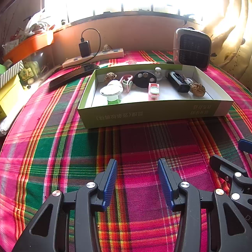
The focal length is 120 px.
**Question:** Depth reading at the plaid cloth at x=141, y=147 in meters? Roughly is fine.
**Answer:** 0.14 metres.

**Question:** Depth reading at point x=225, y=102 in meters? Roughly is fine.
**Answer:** 0.14 metres.

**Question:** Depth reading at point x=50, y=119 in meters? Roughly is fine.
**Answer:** 0.20 metres.

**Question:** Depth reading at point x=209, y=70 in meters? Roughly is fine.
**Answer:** 0.32 metres.

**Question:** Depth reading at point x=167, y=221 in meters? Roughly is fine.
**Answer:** 0.08 metres.

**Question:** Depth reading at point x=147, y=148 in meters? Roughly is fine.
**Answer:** 0.14 metres.

